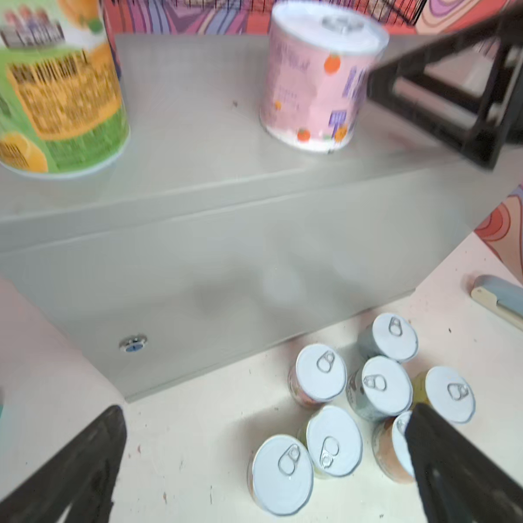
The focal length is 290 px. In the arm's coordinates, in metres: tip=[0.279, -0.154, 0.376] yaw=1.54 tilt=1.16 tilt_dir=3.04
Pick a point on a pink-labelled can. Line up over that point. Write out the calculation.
Pink-labelled can: pixel (328, 42)
Where the gripper would land: (218, 491)
Gap right in the picture ≈ 0.029 m
Gap up in the picture ≈ 0.171 m
Picture right, in the arm's axes = (cos(yaw), sin(yaw)) = (cos(1.54), sin(1.54)) = (0.031, 1.000)
Picture up, in the arm's axes = (-sin(yaw), cos(yaw)) = (-1.000, 0.031)
Move = gap right * picture right + gap up * picture up = 0.029 * (0.031, 1.000) + 0.171 * (-1.000, 0.031) = (-0.170, 0.034) m
Goal = tip + move = (0.279, -0.154) + (-0.170, 0.034) = (0.109, -0.120) m
Length of the move = sqrt((-0.170)^2 + 0.034^2) = 0.173 m
Lined up before the move (within 0.02 m)? 0.173 >= 0.02, so no
